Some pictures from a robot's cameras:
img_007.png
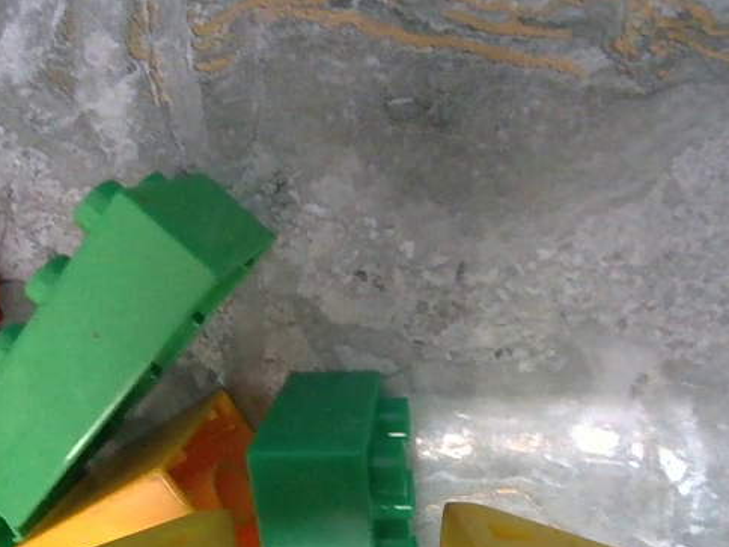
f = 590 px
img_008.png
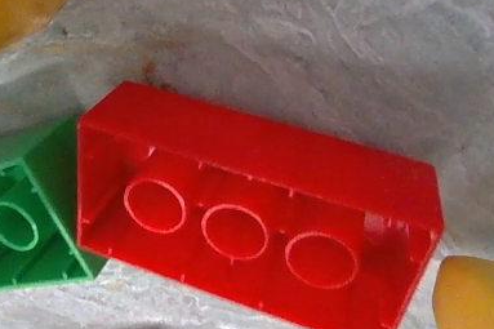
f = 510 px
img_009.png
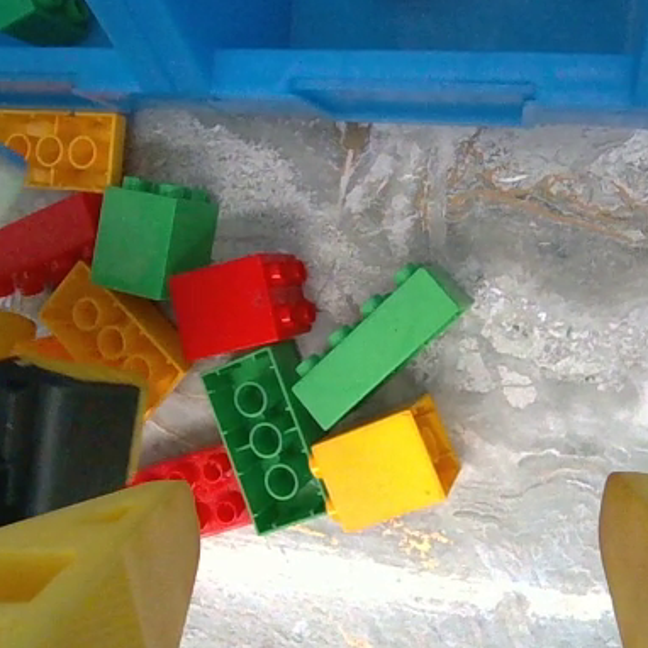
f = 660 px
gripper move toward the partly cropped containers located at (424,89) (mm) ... right: 9 / up: 34 / forward: 128
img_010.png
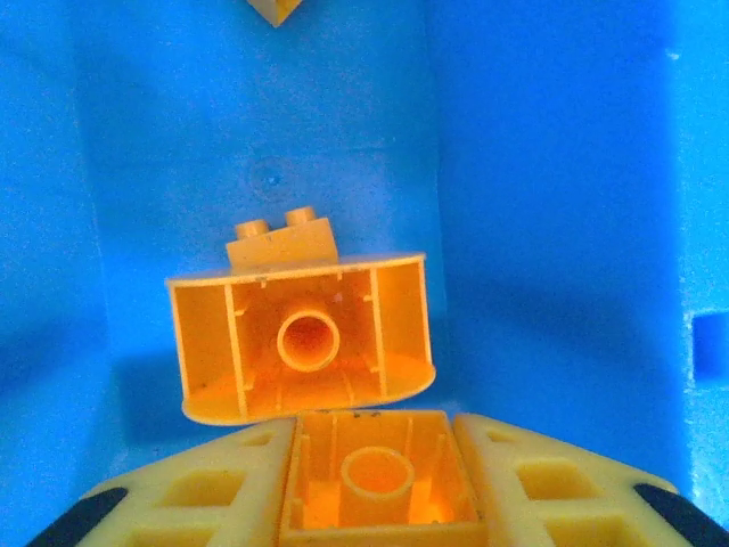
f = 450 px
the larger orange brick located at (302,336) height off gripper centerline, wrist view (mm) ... up: 2
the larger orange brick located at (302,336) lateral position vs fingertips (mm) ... left: 21
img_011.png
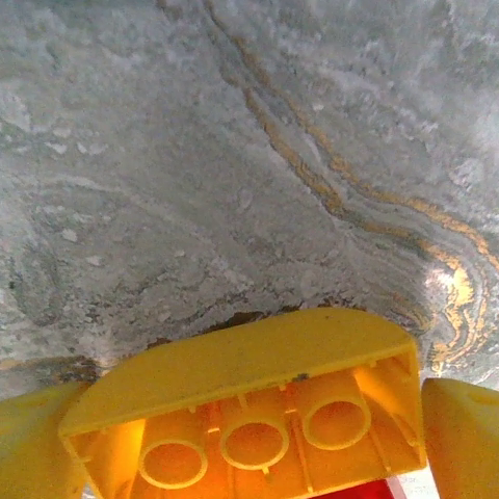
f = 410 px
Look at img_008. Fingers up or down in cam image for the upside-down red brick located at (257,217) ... up
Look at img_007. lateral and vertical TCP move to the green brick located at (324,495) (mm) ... left: 2 / up: 7
